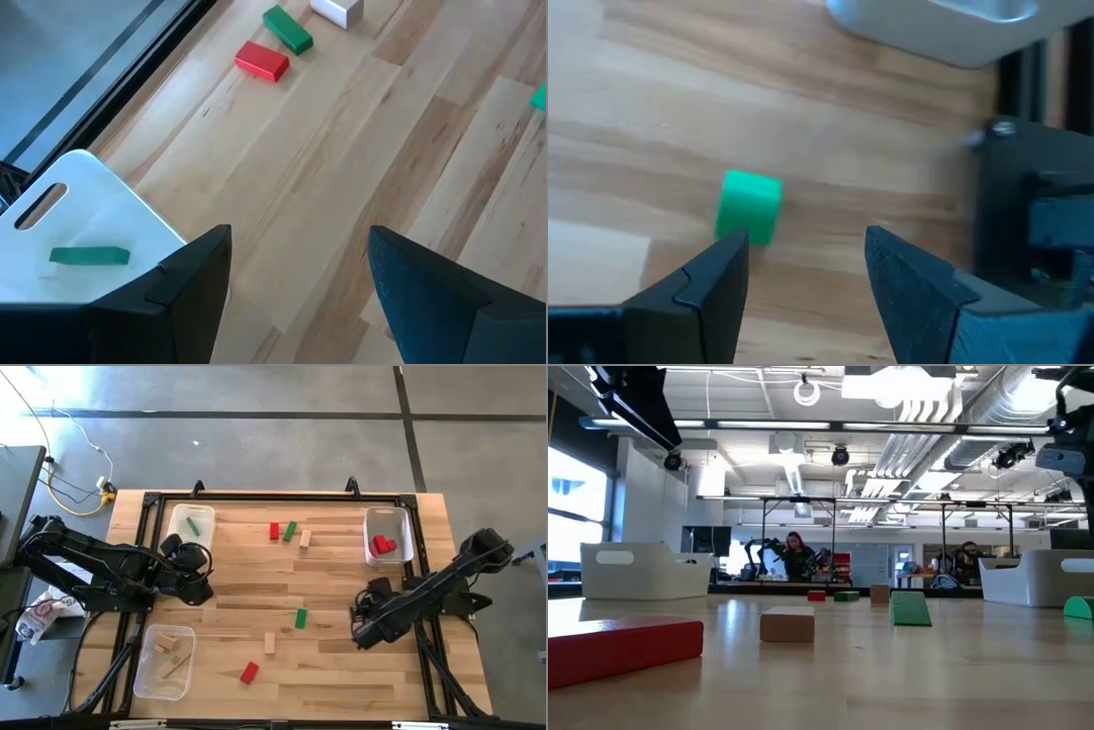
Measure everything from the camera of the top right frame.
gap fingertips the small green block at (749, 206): 6.8 centimetres
